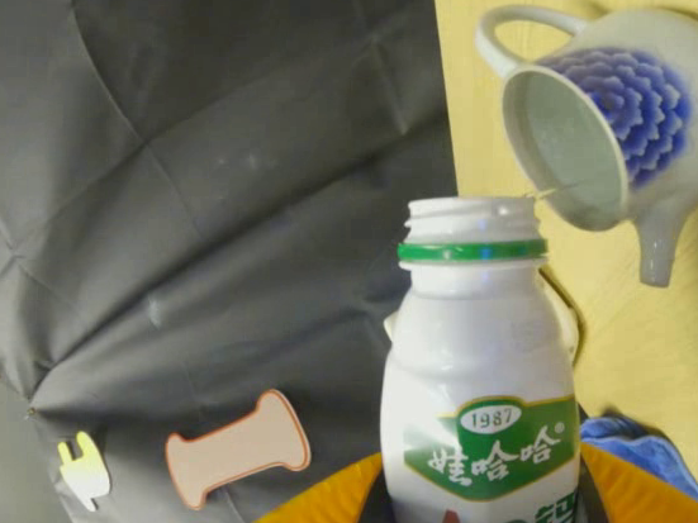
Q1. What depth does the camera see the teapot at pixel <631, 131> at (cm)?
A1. About 9.5cm from the camera.

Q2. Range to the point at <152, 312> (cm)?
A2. Looks like 75.5cm.

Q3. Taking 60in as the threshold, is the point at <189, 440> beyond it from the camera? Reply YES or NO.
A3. NO

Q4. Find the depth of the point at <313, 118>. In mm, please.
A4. About 665mm.

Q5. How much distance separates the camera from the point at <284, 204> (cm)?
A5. Estimated at 72.6cm.

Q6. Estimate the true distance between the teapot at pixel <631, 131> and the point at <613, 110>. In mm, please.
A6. Close to 9mm.

